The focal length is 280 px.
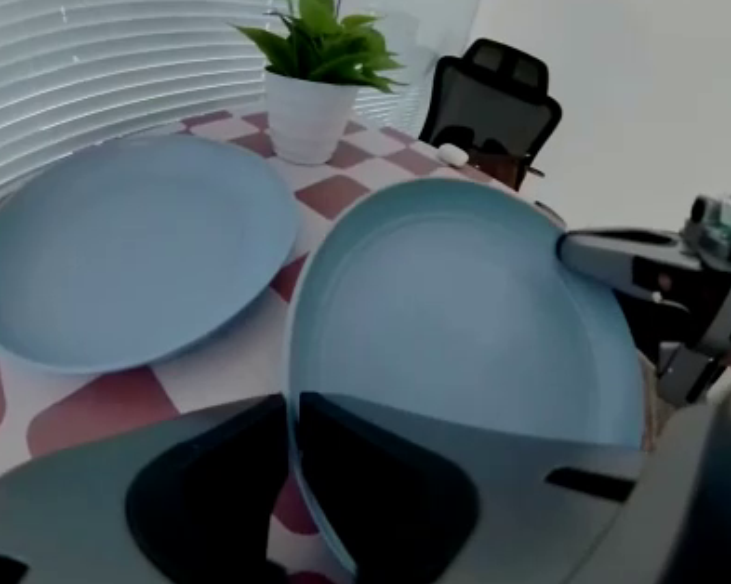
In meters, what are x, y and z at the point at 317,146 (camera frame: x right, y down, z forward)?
(-0.048, -0.162, 0.282)

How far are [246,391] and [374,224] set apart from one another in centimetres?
12.2

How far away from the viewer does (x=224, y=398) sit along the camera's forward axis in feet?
0.42

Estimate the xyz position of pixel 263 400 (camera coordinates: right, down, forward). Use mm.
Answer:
(-36, 41, 96)

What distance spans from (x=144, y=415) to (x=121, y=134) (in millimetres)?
388

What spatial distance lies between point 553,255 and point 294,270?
19.5cm

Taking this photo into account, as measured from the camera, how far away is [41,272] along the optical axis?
117 millimetres

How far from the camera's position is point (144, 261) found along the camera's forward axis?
0.520 feet

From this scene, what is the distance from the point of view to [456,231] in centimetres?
20.1

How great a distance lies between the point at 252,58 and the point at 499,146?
3.314ft

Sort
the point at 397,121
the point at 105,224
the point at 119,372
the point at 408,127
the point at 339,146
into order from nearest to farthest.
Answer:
the point at 119,372, the point at 105,224, the point at 339,146, the point at 397,121, the point at 408,127

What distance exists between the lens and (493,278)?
0.666 ft

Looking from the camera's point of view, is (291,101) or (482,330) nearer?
(482,330)

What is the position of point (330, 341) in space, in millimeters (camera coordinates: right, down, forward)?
(-18, 26, 149)

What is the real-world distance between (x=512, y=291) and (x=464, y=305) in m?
0.04

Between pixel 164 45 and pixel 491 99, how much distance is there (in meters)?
1.13

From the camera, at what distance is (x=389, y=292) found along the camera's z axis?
17.3 cm

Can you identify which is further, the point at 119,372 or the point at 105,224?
the point at 105,224

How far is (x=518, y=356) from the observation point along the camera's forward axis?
187 millimetres

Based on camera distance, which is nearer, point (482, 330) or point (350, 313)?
point (350, 313)

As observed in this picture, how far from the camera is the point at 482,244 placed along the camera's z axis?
205mm

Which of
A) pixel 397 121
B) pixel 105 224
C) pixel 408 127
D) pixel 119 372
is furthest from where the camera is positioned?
pixel 408 127

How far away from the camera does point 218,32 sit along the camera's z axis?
27.9 centimetres
